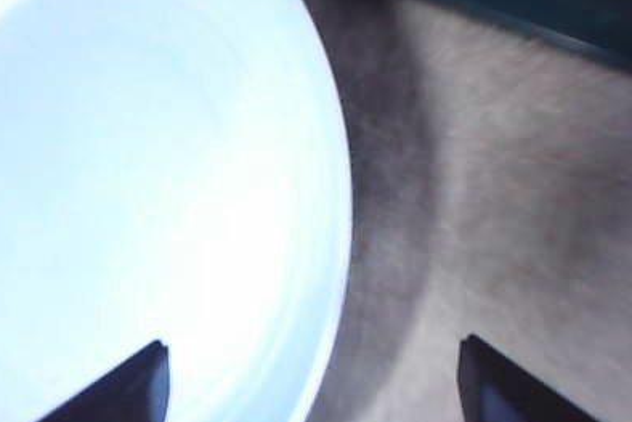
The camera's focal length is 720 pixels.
Looking down the gripper's axis, the fingertips are behind the plate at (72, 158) by 10.4 centimetres.
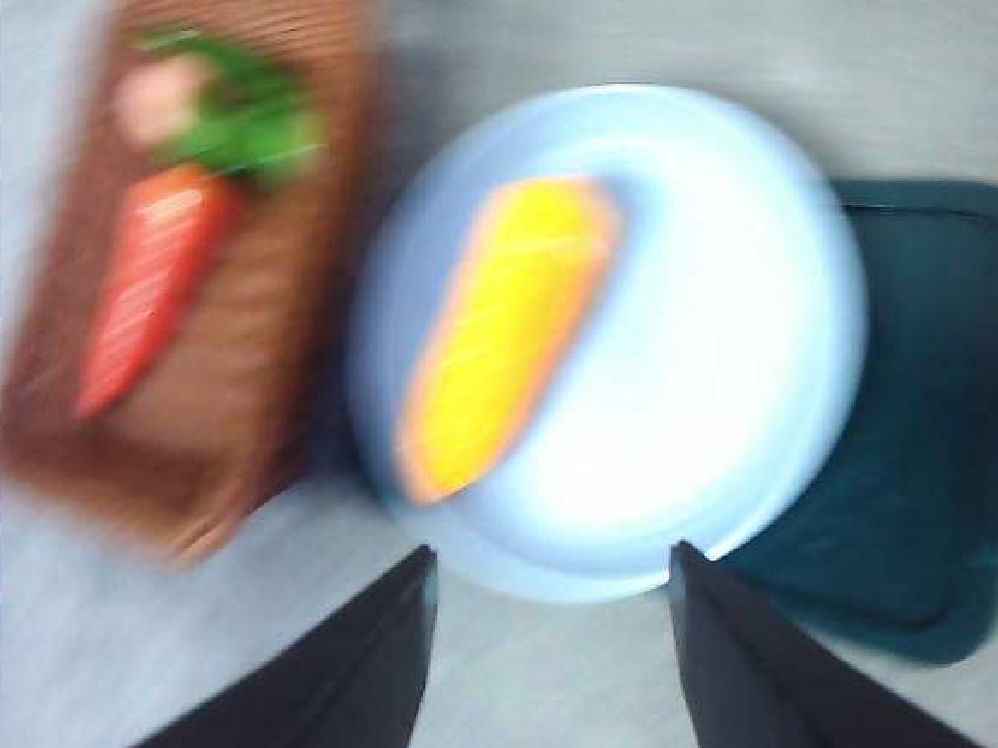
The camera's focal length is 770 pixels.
Looking down the gripper's axis, the fingertips are behind the plate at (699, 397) by 16.2 centimetres.
